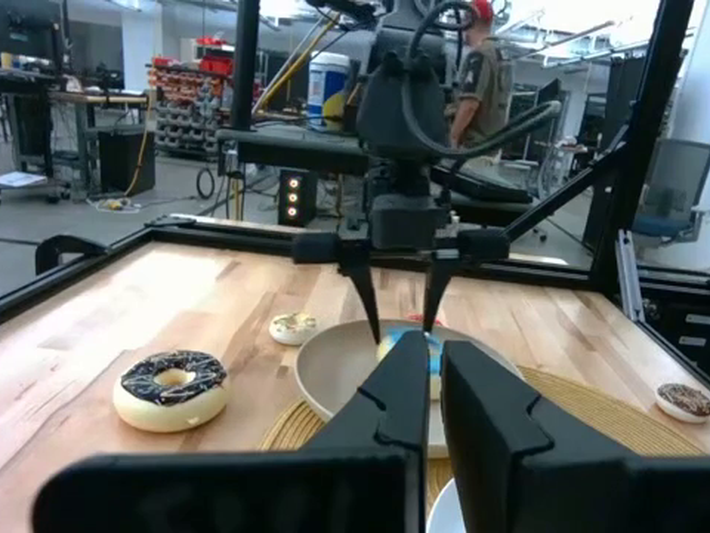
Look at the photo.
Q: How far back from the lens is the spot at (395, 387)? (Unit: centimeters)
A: Roughly 7.7 centimeters.
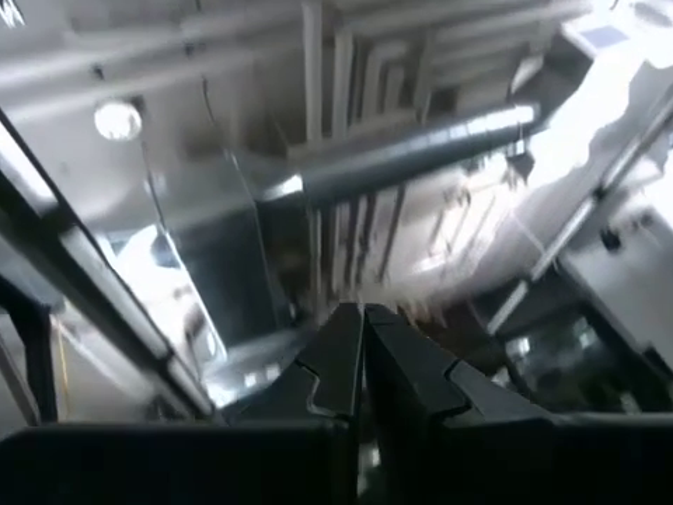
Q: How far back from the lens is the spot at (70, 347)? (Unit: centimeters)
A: Roughly 236.8 centimeters.
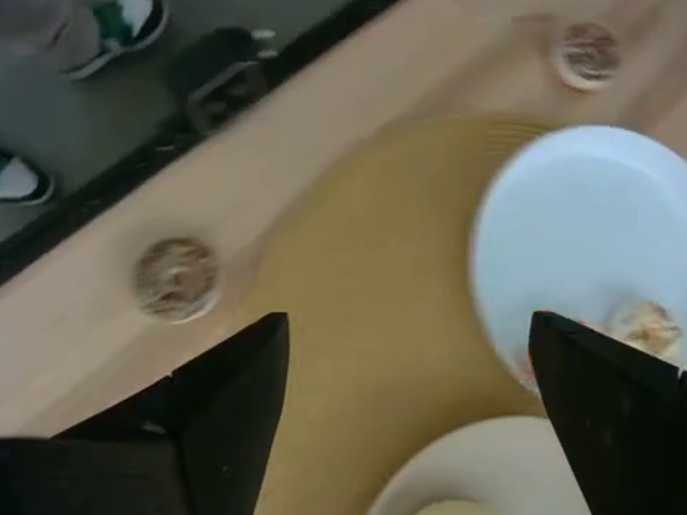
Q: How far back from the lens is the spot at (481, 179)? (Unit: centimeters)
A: Roughly 32.4 centimeters.
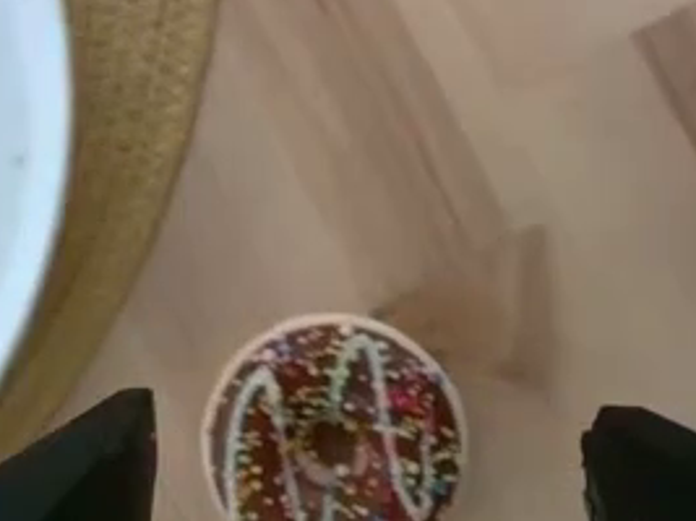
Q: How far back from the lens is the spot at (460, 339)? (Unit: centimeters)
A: Roughly 17.0 centimeters.
